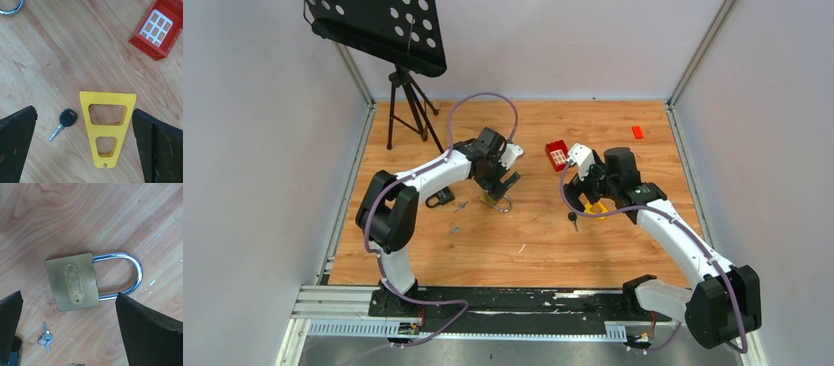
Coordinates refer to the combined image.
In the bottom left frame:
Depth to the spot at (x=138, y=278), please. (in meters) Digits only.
0.189
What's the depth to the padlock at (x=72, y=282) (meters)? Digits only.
0.177
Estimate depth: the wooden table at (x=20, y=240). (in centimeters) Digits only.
17.1
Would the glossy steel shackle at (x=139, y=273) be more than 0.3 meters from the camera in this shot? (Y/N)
N
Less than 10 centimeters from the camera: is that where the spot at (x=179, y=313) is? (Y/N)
N
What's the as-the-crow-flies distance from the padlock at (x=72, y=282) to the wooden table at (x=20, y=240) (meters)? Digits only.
0.073
